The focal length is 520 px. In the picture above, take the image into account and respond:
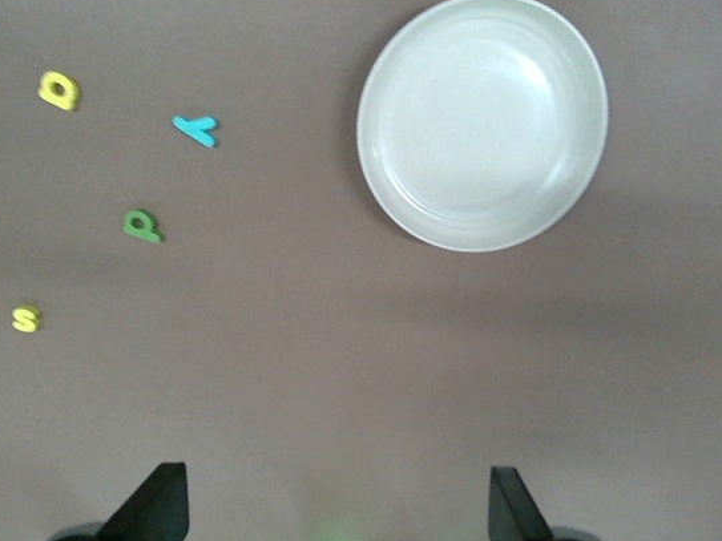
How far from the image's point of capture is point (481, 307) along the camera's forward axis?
493mm

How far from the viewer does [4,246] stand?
0.477 meters

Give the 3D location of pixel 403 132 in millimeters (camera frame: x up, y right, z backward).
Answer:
(113, 35, -427)

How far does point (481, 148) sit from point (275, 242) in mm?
198

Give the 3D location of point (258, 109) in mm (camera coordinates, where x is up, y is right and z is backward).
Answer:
(131, -83, -428)

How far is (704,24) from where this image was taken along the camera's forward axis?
0.398m

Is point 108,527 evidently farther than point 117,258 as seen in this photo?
No

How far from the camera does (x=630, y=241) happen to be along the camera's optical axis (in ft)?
1.523

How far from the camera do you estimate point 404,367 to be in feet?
1.703

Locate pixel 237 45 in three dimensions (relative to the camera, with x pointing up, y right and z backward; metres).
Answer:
(0.176, -0.096, -0.411)

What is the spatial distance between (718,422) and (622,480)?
0.122 metres

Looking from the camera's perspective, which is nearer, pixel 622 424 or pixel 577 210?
pixel 577 210

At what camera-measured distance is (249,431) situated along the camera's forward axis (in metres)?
0.554

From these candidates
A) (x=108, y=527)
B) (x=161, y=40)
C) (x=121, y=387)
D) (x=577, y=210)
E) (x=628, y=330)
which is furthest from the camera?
(x=121, y=387)

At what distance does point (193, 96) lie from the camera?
425 mm

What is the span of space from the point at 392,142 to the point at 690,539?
24.00 inches

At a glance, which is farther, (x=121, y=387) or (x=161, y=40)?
(x=121, y=387)

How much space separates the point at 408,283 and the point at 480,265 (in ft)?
0.226

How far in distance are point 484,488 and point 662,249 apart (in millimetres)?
325

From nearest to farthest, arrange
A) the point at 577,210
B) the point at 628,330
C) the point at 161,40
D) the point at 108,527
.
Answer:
the point at 108,527
the point at 161,40
the point at 577,210
the point at 628,330

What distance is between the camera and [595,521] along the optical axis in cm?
60.0

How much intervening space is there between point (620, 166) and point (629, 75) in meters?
0.074

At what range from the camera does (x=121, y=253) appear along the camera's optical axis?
0.477 meters
